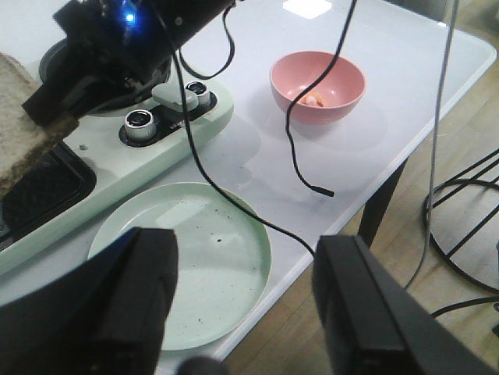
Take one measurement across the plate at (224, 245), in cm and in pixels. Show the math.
True span ≈ 18.0 cm
Edges: (139, 194), (240, 322)
Apparent span = √((240 − 139)² + (322 − 194)²) = 163 px
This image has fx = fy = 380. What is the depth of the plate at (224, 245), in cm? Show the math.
Distance = focal length × true span / apparent span = 380 × 18.0 / 163 = 42.0 cm
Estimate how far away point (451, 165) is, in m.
1.674
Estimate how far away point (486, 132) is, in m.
1.821
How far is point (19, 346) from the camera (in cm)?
6.2
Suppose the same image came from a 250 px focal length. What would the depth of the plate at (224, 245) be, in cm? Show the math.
Distance = focal length × true span / apparent span = 250 × 18.0 / 163 = 27.6 cm
